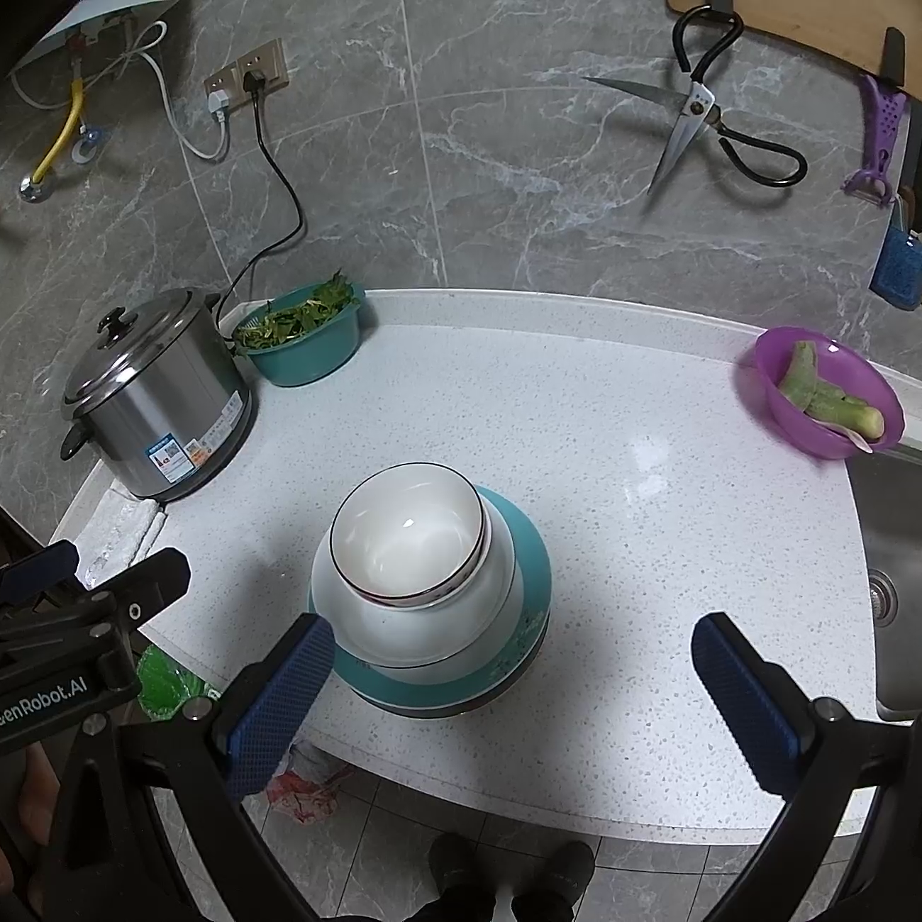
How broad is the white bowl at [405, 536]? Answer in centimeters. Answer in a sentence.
To fit around the white bowl at [405, 536], the fingers should spread 11.6 cm.
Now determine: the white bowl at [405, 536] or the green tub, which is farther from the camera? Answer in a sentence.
Of the white bowl at [405, 536] and the green tub, the one farther from the camera is the green tub.
